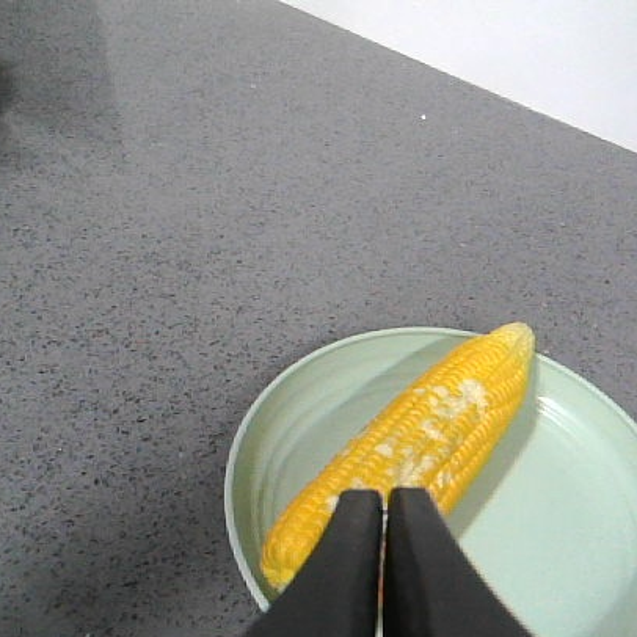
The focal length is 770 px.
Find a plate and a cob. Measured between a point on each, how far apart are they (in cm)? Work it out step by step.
Plate: pixel (570, 521), depth ≈ 35.2 cm
Cob: pixel (435, 438), depth ≈ 31.7 cm
Difference across the image ≈ 7.5 cm
Depth difference = 35.2 − 31.7 = 3.5 cm
Distance = √(difference across the image² + depth difference²) = √(7.5² + 3.5²) = 8.3 cm
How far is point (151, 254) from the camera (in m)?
0.453
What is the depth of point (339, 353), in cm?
38.2
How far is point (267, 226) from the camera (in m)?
0.489
